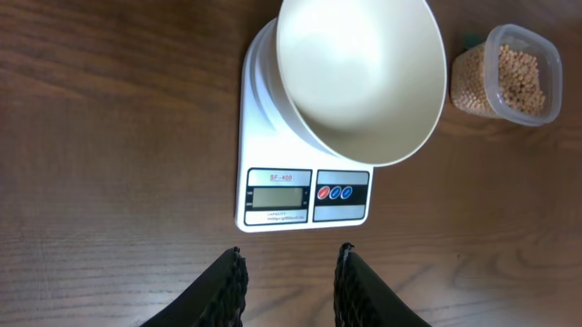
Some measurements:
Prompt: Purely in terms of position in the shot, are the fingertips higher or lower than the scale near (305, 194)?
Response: Lower

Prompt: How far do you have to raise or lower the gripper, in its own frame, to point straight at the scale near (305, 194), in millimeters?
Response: Down by 89 millimeters

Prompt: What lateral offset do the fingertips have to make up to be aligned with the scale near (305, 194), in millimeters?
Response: Right by 13 millimeters

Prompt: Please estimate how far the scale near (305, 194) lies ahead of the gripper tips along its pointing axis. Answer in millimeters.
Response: 186 millimeters

